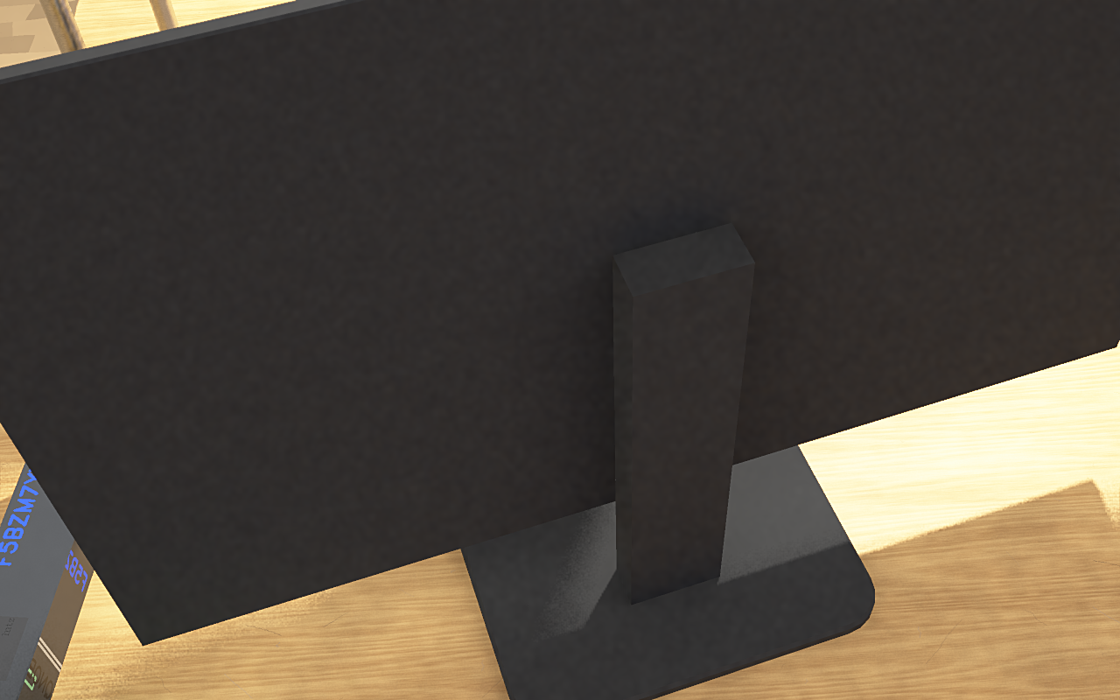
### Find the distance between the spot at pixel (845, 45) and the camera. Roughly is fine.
0.51 m.

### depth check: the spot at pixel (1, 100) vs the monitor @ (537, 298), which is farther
The monitor @ (537, 298).

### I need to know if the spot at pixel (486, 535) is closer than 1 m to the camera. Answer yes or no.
Yes.

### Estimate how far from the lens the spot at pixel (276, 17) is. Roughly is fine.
0.42 m.

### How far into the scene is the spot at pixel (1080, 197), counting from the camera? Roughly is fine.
0.64 m.

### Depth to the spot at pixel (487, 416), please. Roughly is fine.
0.62 m.

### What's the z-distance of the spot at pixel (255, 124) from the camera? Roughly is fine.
0.45 m.

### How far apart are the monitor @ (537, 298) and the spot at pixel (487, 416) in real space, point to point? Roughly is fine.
0.08 m.

